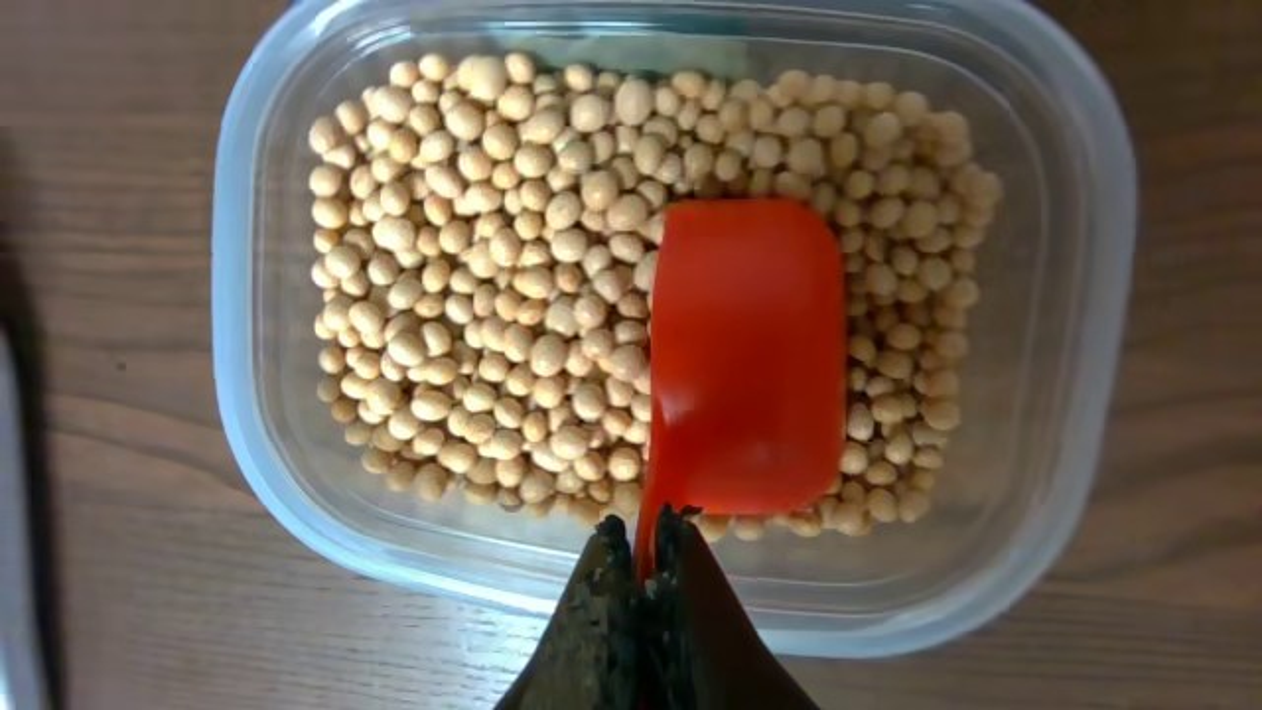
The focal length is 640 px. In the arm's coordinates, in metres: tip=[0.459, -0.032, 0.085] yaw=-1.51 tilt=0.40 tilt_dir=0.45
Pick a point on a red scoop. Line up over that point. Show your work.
Red scoop: at (750, 346)
Spot straight below the gripper: (677, 447)
Offset right in the picture ≈ 0.018 m
Offset up in the picture ≈ 0.035 m
Picture right, in the arm's axes = (cos(yaw), sin(yaw)) = (cos(-1.51), sin(-1.51)) = (0.061, -0.998)
Picture up, in the arm's axes = (-sin(yaw), cos(yaw)) = (0.998, 0.061)
Move = offset right · picture right + offset up · picture up = 0.018 · (0.061, -0.998) + 0.035 · (0.998, 0.061) = (0.036, -0.016) m
New position = tip + move = (0.459, -0.032) + (0.036, -0.016) = (0.495, -0.048) m
Distance to move = √(0.036² + (-0.016)²) = 0.039 m
Lined up already (within 0.02 m)? 0.039 ≥ 0.02, so no
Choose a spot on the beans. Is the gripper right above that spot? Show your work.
Beans: at (474, 296)
Spot straight below the gripper: (677, 447)
Offset right in the picture ≈ -0.037 m
Offset up in the picture ≈ 0.044 m
Picture right, in the arm's axes = (cos(yaw), sin(yaw)) = (cos(-1.51), sin(-1.51)) = (0.061, -0.998)
Picture up, in the arm's axes = (-sin(yaw), cos(yaw)) = (0.998, 0.061)
Move = offset right · picture right + offset up · picture up = -0.037 · (0.061, -0.998) + 0.044 · (0.998, 0.061) = (0.042, 0.040) m
New position = tip + move = (0.459, -0.032) + (0.042, 0.040) = (0.501, 0.008) m
Distance to move = √(0.042² + 0.040²) = 0.058 m
Lined up (within 0.02 m)? 0.058 ≥ 0.02, so no
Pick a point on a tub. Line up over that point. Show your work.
Tub: at (259, 395)
Spot straight below the gripper: (677, 447)
Offset right in the picture ≈ -0.081 m
Offset up in the picture ≈ 0.024 m
Picture right, in the arm's axes = (cos(yaw), sin(yaw)) = (cos(-1.51), sin(-1.51)) = (0.061, -0.998)
Picture up, in the arm's axes = (-sin(yaw), cos(yaw)) = (0.998, 0.061)
Move = offset right · picture right + offset up · picture up = -0.081 · (0.061, -0.998) + 0.024 · (0.998, 0.061) = (0.019, 0.082) m
New position = tip + move = (0.459, -0.032) + (0.019, 0.082) = (0.478, 0.050) m
Distance to move = √(0.019² + 0.082²) = 0.084 m
Lined up already (within 0.02 m)? 0.084 ≥ 0.02, so no
